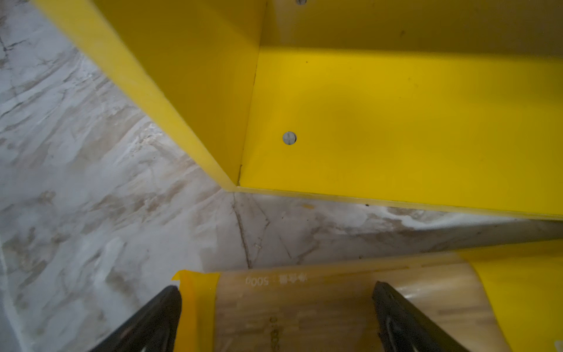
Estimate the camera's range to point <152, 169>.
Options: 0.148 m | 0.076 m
0.148 m
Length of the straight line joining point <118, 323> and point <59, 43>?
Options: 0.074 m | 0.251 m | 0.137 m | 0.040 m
0.251 m
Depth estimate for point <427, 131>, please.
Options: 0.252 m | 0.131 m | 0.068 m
0.131 m
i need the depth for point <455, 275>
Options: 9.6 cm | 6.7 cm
9.6 cm
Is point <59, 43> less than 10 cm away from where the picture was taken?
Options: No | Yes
No
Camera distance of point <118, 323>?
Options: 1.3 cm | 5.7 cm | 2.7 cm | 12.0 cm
12.0 cm
